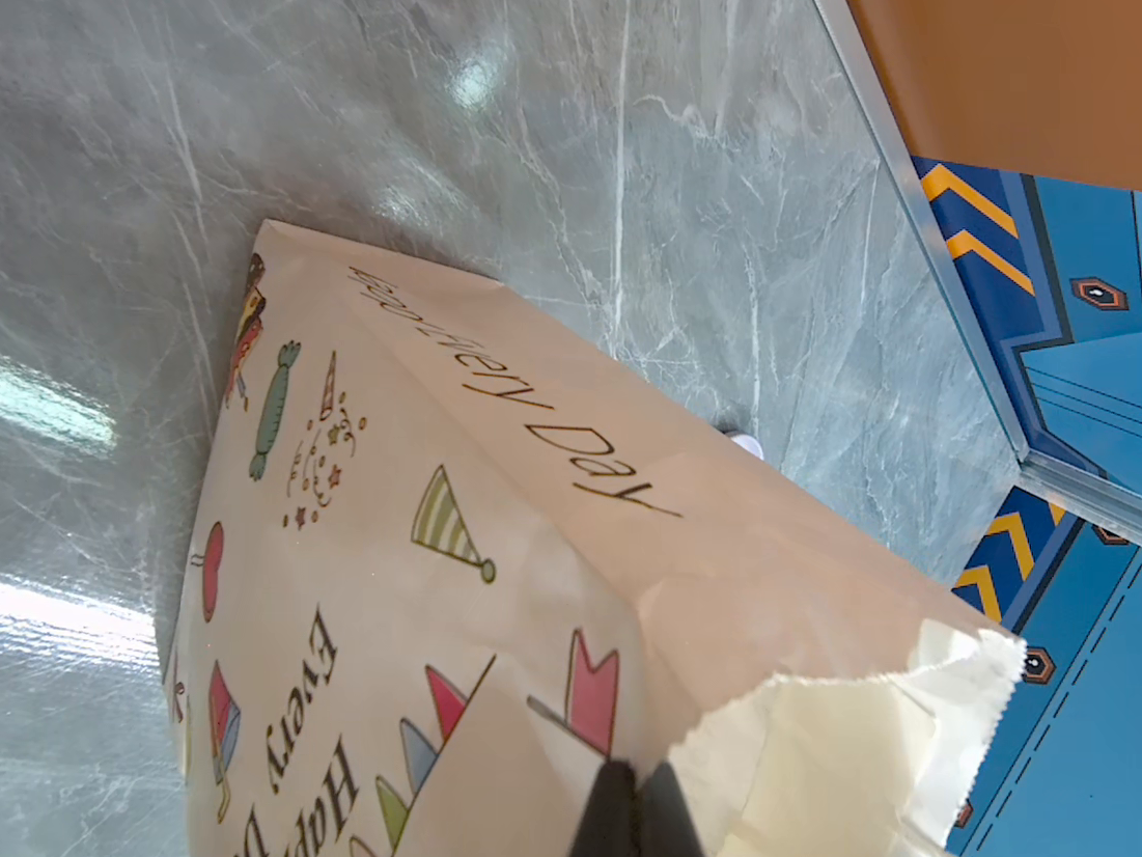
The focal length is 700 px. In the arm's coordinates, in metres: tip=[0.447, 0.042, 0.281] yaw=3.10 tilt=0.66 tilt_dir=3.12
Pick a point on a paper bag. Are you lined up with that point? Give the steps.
Paper bag: at (506, 580)
Where the gripper would land if lowered straight down: (332, 412)
Error right in the picture ≈ 0.000 m
Error up in the picture ≈ 0.012 m, ignoring height (the point only appears below the landing spot because of the viewpoint)
Picture right, in the arm's axes = (cos(yaw), sin(yaw)) = (cos(3.10), sin(3.10)) = (-0.999, 0.042)
Picture up, in the arm's axes = (-sin(yaw), cos(yaw)) = (-0.042, -0.999)
Move = error right × picture right + error up × picture up = 0.000 × (-0.999, 0.042) + 0.012 × (-0.042, -0.999) = (-0.001, -0.012) m
Target = tip + move = (0.447, 0.042) + (-0.001, -0.012) = (0.446, 0.030) m
Distance to move = √((-0.001)² + (-0.012)²) = 0.012 m
Lined up (within 0.02 m)? 0.012 < 0.02, so yes
